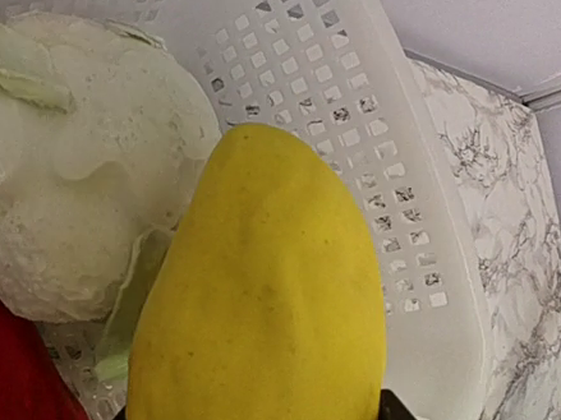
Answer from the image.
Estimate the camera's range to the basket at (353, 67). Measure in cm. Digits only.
17.4
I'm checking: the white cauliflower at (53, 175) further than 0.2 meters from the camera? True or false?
False.
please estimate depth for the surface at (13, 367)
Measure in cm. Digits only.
10.0
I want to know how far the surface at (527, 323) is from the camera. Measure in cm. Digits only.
48.9
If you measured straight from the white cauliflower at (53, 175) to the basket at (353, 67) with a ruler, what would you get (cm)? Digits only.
12.8
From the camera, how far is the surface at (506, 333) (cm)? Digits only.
43.7
